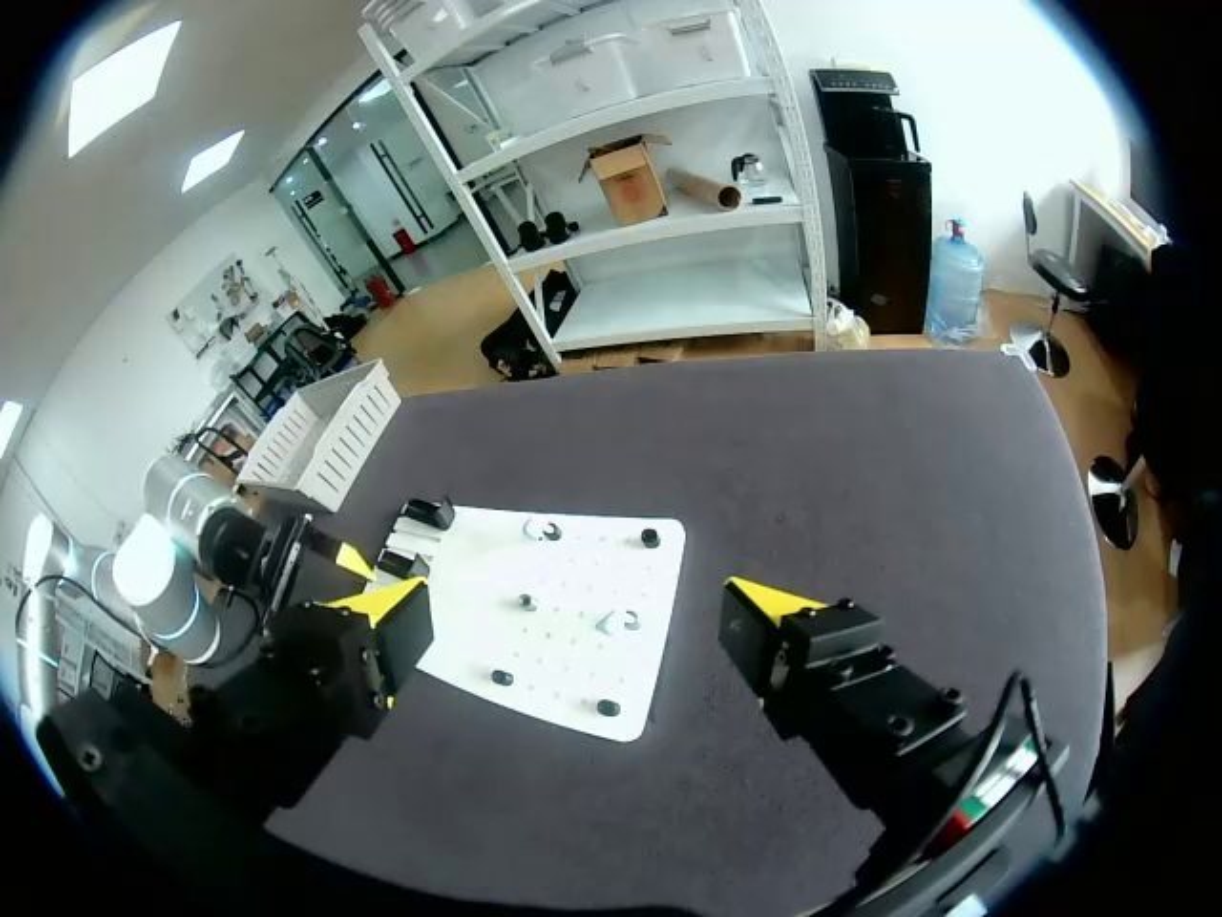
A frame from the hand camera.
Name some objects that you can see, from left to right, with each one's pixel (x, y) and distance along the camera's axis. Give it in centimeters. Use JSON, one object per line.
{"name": "white plastic basket", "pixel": [296, 423], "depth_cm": 68.9}
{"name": "black plastic clip", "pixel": [440, 516], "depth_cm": 34.8}
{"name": "white pegboard", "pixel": [564, 621], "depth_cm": 26.4}
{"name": "cardboard box", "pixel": [625, 170], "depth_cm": 104.0}
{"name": "white metal shelf", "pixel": [686, 216], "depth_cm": 111.0}
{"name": "brown cardboard tube", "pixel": [718, 195], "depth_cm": 103.7}
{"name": "white metal shelf", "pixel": [745, 297], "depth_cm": 144.1}

